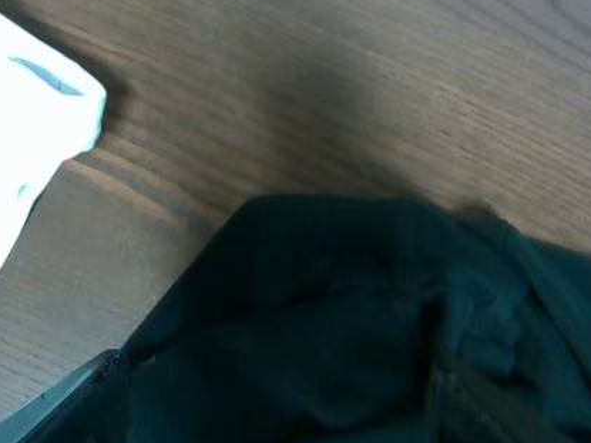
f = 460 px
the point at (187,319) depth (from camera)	20.4 cm.
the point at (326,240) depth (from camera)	22.5 cm.
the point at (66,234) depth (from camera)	21.7 cm.
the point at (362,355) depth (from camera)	21.6 cm.
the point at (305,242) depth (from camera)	22.3 cm.
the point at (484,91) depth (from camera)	28.6 cm.
